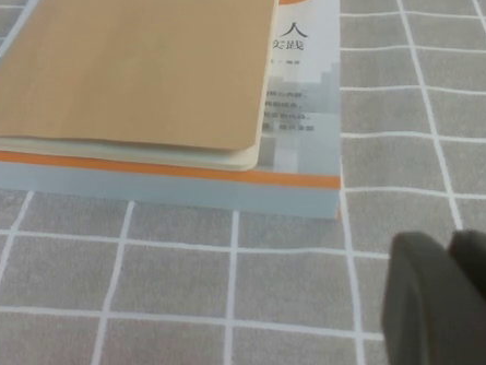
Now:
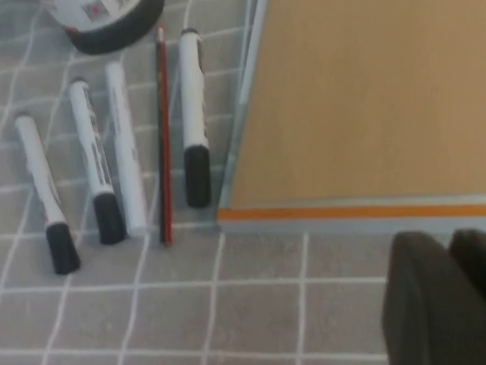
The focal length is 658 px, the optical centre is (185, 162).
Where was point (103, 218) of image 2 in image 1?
out of view
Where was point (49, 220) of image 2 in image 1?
out of view
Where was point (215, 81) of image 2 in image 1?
out of view
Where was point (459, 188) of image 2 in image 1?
[196, 146]
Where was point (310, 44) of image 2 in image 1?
[84, 15]
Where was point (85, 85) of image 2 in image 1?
out of view
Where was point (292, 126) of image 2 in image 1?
[44, 76]
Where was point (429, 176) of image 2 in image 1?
[170, 133]
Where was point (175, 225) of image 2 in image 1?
out of view
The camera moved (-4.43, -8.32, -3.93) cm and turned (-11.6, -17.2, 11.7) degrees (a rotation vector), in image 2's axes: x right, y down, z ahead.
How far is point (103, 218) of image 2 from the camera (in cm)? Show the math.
Same point in image 1: out of view, so can't triangulate
Estimated depth ≈ 39.5 cm
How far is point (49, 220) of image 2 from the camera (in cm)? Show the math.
Same point in image 1: out of view, so can't triangulate
Estimated depth ≈ 40.8 cm
